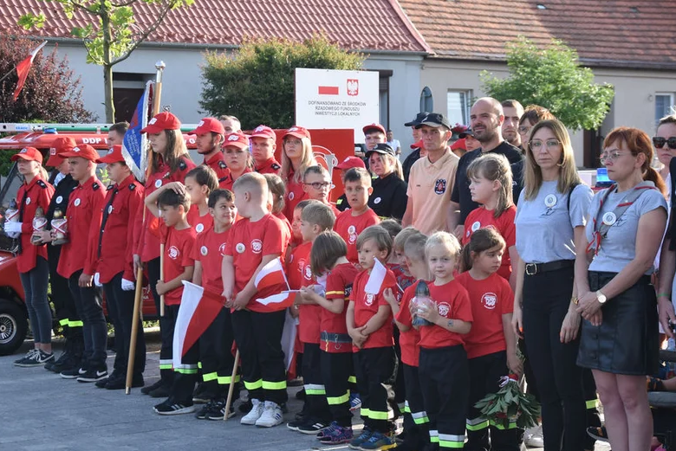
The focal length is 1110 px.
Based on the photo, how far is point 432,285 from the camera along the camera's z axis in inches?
275

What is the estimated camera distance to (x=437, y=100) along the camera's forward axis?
31333 millimetres

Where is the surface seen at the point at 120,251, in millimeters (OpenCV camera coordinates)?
(-2025, 242, 10384)

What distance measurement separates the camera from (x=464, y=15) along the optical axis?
3314 cm

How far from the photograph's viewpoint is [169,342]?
9700mm

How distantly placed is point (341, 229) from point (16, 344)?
481 centimetres

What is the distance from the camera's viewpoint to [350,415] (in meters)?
8.11

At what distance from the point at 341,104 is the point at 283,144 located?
18.9 ft

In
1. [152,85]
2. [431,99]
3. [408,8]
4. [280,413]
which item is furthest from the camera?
[408,8]

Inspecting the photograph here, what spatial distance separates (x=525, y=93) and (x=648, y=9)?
924 centimetres

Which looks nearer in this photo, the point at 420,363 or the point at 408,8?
the point at 420,363

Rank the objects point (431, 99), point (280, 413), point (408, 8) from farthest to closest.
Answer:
point (408, 8), point (431, 99), point (280, 413)

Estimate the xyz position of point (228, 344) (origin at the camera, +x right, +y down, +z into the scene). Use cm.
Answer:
(-88, 96, 897)

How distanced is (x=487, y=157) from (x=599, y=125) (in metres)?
25.4

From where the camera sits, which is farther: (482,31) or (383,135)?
(482,31)

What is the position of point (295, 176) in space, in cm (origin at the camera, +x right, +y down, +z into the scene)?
(-38, -44, 1001)

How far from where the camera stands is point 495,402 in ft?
22.5

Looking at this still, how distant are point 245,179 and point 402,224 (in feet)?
4.43

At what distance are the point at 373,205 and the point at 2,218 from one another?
15.1 feet

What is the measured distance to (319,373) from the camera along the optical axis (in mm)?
8315

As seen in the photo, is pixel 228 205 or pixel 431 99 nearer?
pixel 228 205

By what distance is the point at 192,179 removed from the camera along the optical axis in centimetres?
946

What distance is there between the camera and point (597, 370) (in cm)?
615
